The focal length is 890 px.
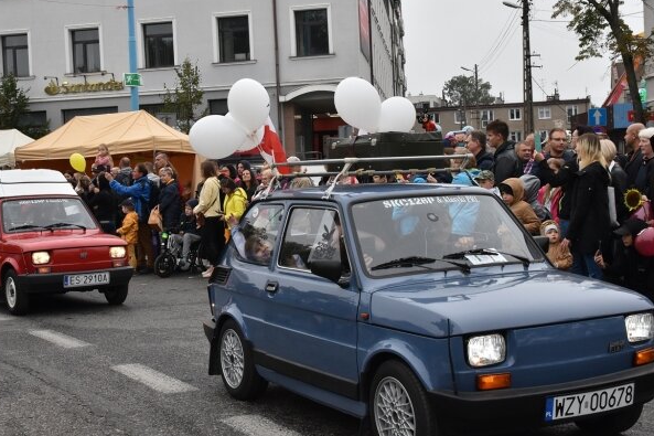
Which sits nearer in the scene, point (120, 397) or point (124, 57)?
point (120, 397)

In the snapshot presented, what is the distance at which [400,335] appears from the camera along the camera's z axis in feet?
16.1

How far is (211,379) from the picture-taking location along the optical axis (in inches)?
299

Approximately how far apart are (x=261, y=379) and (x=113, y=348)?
3.05 meters

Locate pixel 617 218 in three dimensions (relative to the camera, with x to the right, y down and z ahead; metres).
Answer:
(3.12, 0.00, 9.62)

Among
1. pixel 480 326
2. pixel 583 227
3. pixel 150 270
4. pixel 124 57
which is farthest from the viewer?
pixel 124 57

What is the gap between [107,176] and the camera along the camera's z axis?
56.1 ft

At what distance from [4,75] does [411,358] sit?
34.5 m

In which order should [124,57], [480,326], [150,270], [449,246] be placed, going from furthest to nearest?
[124,57] > [150,270] > [449,246] > [480,326]

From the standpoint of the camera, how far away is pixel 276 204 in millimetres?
6654

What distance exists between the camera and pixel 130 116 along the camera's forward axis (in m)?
21.3

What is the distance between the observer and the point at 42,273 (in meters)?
11.6

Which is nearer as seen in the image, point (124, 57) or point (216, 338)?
point (216, 338)

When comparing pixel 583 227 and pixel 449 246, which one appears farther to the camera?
pixel 583 227

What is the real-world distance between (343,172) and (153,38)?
30.9 metres

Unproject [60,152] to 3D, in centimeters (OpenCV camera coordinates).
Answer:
(-644, -157, 2131)

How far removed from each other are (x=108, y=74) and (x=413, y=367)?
3288cm

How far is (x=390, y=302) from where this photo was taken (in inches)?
198

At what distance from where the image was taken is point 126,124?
21.0 m

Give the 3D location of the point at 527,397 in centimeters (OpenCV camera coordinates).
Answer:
(103, 92, 458)

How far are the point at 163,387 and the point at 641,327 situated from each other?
3.93 m

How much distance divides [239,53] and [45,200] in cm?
2297

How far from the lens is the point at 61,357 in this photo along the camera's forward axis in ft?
28.9
